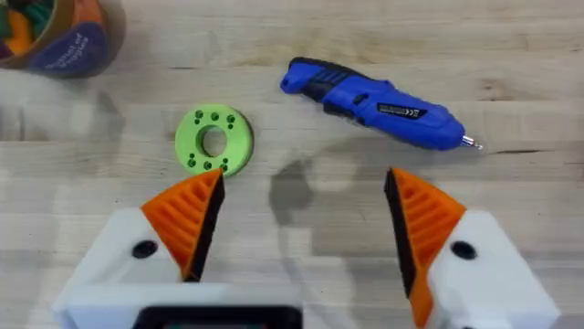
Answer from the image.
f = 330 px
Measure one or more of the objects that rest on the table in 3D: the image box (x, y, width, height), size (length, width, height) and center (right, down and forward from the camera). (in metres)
1. blue electric screwdriver: [280, 58, 202, 92]; [0.213, 0.050, 0.046]; [0.095, -0.063, 0.367] m
2. green plastic ring: [175, 104, 78, 72]; [0.089, 0.079, 0.021]; [-0.089, -0.028, 0.397] m

